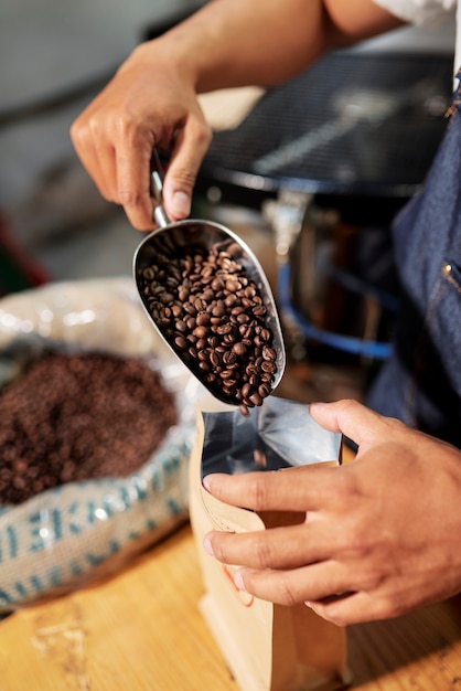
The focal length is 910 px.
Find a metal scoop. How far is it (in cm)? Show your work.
Pixel: (167, 287)
Endpoints: (151, 174), (259, 404)
Span in pixels = √((259 - 151)² + (404 - 174)²) = 254 px
Actual span ≈ 17.0 cm
Depth = focal length · actual span / span in pixels = 910 · 17.0 / 254 = 60.9 cm
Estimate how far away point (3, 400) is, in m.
0.814
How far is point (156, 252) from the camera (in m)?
0.619
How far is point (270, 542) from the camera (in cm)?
46.1
